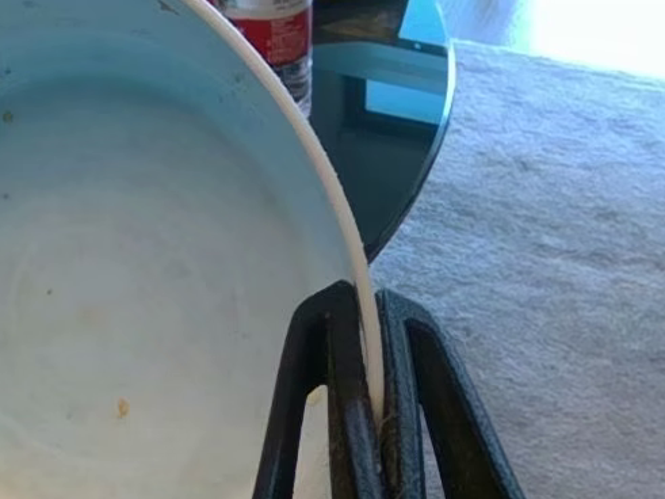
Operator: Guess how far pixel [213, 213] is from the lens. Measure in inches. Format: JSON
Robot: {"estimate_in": 6.0}
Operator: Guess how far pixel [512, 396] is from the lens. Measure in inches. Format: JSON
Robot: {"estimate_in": 39.9}
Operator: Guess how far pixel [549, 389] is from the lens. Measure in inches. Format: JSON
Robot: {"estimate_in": 40.3}
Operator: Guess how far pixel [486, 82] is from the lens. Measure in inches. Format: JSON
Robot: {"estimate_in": 60.0}
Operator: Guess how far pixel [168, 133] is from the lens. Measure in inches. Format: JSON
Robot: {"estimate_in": 6.0}
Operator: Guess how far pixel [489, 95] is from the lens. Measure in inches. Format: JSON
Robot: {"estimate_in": 58.9}
